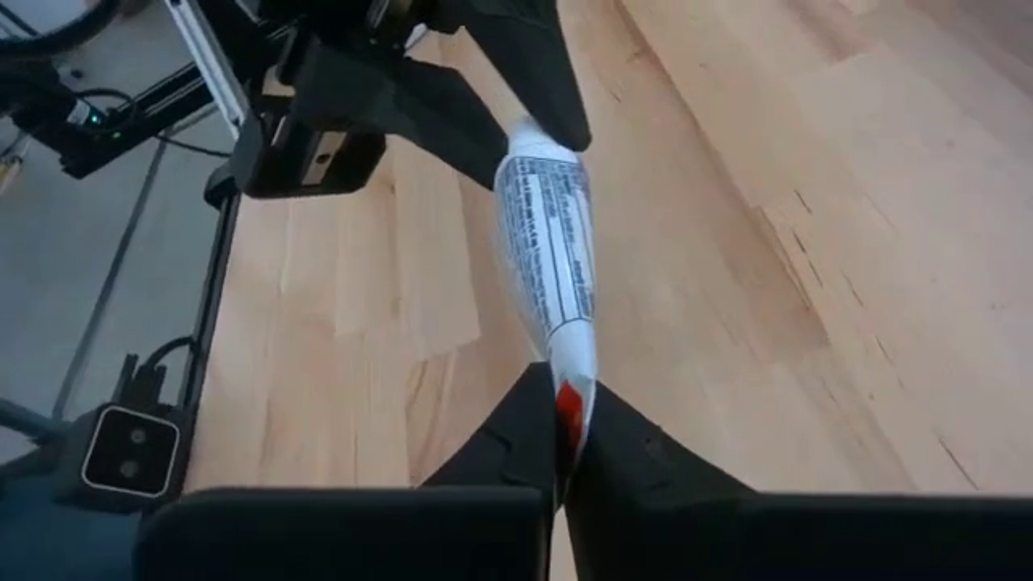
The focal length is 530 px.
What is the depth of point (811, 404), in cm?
18.8
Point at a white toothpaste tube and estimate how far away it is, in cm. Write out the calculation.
Pixel: (543, 194)
Edges: (513, 294), (592, 286)
Span in pixels = √((592 - 513)² + (294 - 286)²) = 79 px
Physical span ≈ 1.6 cm
Distance = focal length × physical span / span in pixels = 530 × 1.6 / 79 = 10.7 cm
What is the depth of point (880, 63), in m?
0.247
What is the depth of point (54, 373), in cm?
197.2
